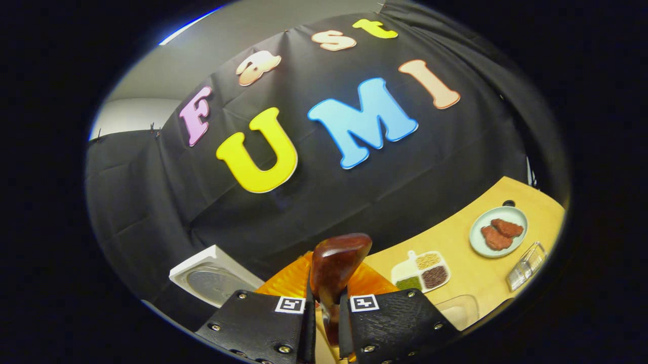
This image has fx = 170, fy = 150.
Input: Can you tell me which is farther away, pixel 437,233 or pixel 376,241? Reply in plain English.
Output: Of pixel 437,233 and pixel 376,241, the one farther from the camera is pixel 376,241.
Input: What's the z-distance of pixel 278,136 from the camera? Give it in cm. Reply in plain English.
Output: Pixel 278,136 has a depth from the camera of 58.2 cm.
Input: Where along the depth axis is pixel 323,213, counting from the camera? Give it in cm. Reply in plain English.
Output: Pixel 323,213 has a depth from the camera of 62.3 cm.
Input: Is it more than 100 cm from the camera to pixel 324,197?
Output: No
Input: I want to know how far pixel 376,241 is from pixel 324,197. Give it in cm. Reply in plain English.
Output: The 3D distance between pixel 376,241 and pixel 324,197 comes to 30.2 cm.
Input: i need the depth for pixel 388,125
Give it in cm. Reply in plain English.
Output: From where the picture was taken, pixel 388,125 is about 53.4 cm away.
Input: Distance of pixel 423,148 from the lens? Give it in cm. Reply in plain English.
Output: The distance between the lens and pixel 423,148 is 52.3 cm.
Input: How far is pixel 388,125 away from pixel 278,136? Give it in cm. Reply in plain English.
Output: Pixel 278,136 lies at a distance from pixel 388,125 of about 41.6 cm.
